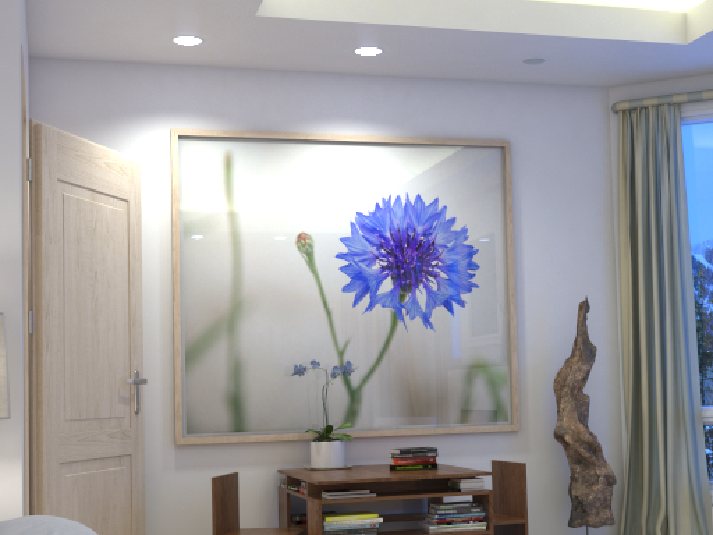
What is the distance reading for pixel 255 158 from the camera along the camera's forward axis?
5.92m

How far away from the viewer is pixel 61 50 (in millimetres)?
5632

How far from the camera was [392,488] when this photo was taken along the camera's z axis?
520cm

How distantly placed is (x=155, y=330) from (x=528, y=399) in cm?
186

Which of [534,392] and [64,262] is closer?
[64,262]

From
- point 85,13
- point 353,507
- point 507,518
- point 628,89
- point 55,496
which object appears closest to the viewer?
point 55,496

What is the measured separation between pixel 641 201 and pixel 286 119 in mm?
1831

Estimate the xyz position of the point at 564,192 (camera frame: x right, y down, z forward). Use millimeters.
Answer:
(1071, -383, 6296)

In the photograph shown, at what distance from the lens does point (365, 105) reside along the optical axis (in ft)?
20.0

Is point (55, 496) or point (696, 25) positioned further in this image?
point (696, 25)

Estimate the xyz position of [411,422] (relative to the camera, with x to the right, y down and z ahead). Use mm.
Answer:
(268, 754, 5967)

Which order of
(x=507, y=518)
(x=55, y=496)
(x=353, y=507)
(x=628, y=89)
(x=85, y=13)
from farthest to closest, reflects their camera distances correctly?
(x=628, y=89), (x=353, y=507), (x=507, y=518), (x=85, y=13), (x=55, y=496)

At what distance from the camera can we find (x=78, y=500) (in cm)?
495

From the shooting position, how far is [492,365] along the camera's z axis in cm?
610

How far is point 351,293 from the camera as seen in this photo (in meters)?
5.96

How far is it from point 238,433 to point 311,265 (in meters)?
0.86

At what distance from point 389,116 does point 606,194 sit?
47.9 inches

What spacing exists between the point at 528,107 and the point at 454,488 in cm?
214

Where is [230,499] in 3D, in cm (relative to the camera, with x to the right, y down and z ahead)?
(-55, 101, 541)

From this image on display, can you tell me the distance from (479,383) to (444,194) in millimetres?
957

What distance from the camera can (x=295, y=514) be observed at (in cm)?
569

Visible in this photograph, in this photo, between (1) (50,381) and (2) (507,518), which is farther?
(2) (507,518)

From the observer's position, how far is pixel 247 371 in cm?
581
